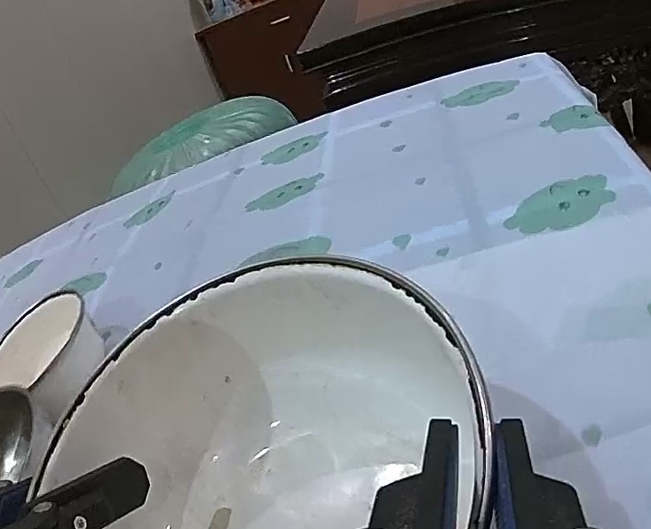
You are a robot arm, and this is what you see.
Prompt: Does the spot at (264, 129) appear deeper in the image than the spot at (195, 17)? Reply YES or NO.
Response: NO

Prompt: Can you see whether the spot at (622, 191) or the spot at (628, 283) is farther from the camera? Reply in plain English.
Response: The spot at (622, 191) is farther.

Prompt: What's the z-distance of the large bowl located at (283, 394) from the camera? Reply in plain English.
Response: 8.1 inches.

